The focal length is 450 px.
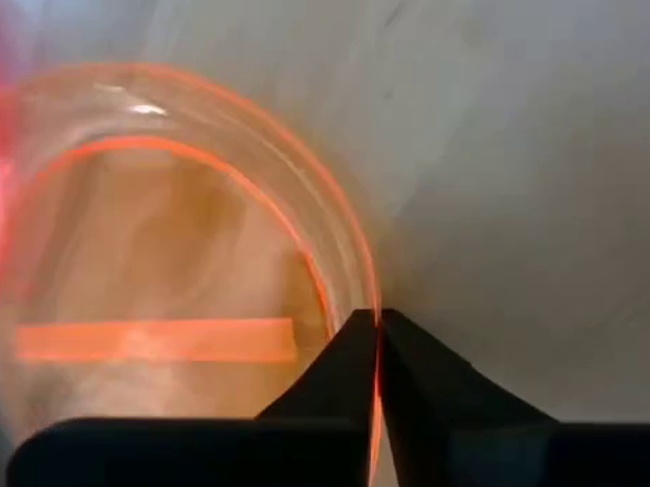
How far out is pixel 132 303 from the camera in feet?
0.450

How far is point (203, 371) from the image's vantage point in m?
0.130

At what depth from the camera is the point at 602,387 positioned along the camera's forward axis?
9.3cm

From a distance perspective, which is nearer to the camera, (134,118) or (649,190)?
(649,190)

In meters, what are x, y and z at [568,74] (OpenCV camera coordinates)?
(0.047, -0.033, 0.086)

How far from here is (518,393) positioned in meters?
0.101

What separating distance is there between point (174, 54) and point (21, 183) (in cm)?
7.1

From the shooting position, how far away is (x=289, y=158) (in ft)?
0.382

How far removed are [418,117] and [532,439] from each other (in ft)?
0.255

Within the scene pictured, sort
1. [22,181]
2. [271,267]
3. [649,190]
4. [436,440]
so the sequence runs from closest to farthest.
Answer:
[436,440], [649,190], [271,267], [22,181]

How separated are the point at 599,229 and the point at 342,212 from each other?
0.056 m

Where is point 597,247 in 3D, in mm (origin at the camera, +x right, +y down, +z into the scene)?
(55, 1, 89)

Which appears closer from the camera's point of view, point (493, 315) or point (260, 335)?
point (493, 315)

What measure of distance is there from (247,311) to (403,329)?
0.050 m

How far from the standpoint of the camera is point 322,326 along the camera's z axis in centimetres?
11.7

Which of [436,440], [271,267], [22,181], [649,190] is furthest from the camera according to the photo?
[22,181]

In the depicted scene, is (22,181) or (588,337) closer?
(588,337)

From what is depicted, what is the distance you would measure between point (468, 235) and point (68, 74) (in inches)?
5.05

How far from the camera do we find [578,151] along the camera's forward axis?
0.288 ft

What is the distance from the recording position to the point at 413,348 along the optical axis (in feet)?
0.265

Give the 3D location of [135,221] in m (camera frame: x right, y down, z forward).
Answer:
(-0.057, -0.007, 0.135)

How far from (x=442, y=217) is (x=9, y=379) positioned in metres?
0.160

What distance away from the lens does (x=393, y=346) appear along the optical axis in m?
0.083
